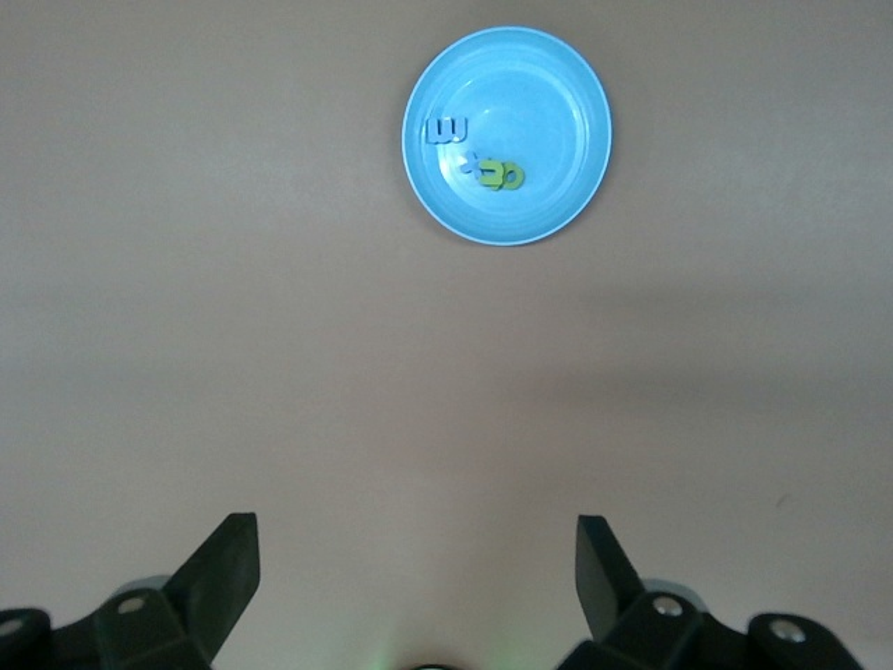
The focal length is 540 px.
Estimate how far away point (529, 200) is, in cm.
54.2
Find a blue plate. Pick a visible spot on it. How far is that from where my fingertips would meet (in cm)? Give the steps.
Where the fingertips would meet: pixel (416, 545), depth ≈ 16.4 cm
Blue plate: pixel (507, 119), depth ≈ 53.0 cm
Forward = object depth − fingertip depth = 53.0 − 16.4 = 36.6 cm
Right of the fingertips ≈ 6.6 cm
Down from the fingertips ≈ -28.0 cm
Straight-line distance = √(forward² + right² + down²) = √(36.6² + 6.6² + (-28.0)²) = 46.6 cm
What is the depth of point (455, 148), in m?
0.537
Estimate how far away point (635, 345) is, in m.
0.571
